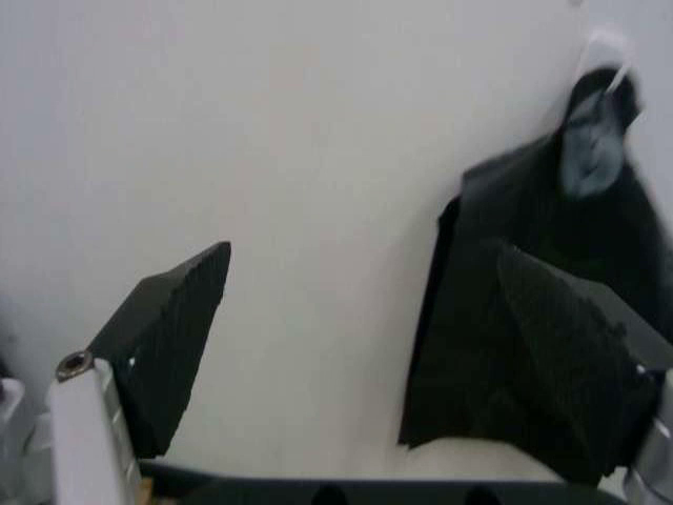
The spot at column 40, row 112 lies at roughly 42.4 cm from the camera.
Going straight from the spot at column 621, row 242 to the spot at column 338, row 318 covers 36.8 cm.
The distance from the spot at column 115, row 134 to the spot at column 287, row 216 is 23.3 cm.
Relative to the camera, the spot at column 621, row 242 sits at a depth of 42.0 cm.
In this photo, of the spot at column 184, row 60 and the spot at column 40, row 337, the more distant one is the spot at column 40, row 337.
